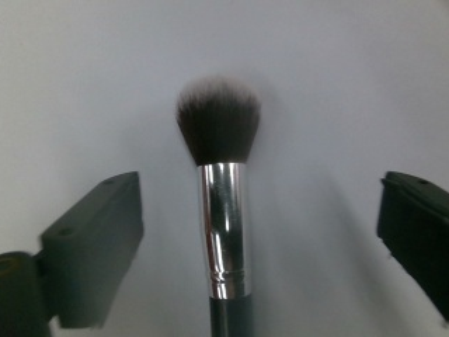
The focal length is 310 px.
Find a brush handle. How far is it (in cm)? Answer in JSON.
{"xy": [230, 311], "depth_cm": 11.3}
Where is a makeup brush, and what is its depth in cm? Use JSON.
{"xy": [218, 106], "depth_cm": 11.3}
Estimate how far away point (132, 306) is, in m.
0.132
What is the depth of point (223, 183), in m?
0.115
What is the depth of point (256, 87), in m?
0.138
